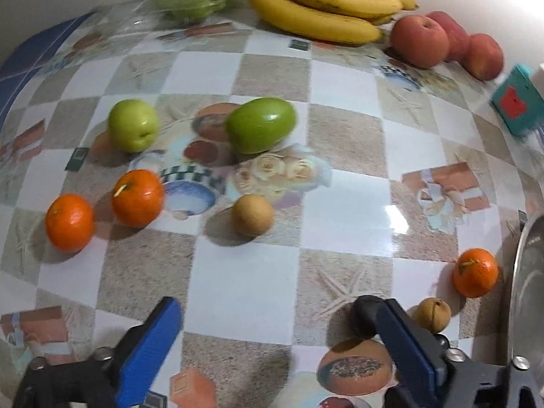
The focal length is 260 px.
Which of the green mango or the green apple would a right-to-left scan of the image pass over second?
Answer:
the green apple
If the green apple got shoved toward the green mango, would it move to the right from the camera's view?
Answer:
yes
